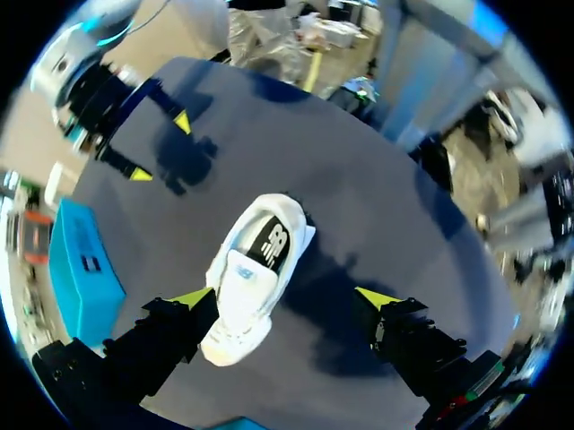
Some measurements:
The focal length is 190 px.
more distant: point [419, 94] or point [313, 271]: Point [419, 94].
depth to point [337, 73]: 1276 millimetres.
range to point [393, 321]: 62 millimetres.
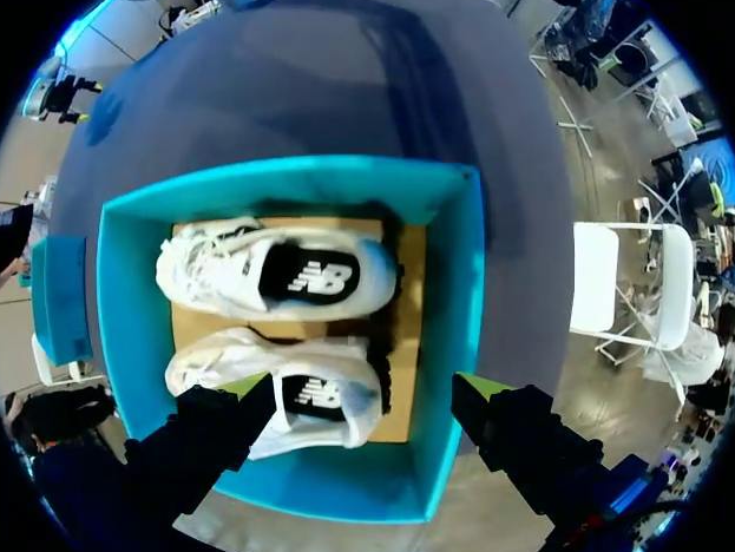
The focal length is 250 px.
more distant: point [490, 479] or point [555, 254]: Point [490, 479].
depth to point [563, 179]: 273 millimetres.
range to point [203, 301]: 198 millimetres.
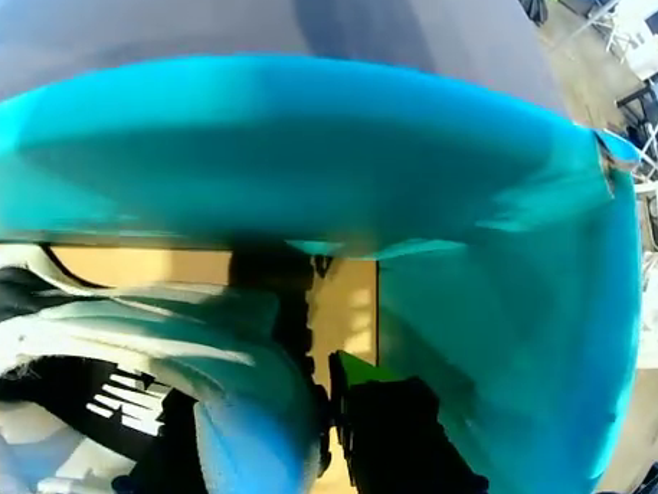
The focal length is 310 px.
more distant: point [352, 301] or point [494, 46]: Point [494, 46].
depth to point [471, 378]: 79 millimetres.
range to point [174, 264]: 145 millimetres.
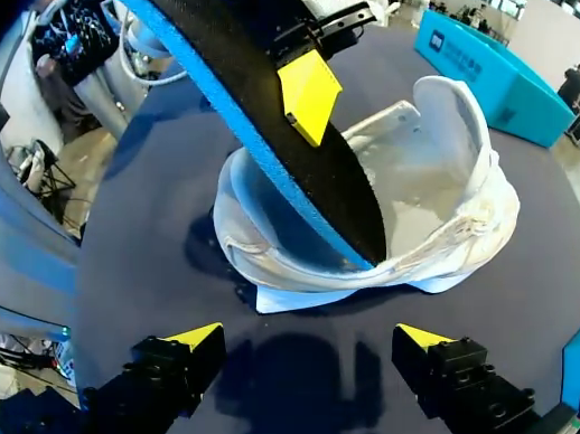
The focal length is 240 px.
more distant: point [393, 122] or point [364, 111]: Point [364, 111].
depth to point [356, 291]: 183 millimetres.
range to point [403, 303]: 175 millimetres.
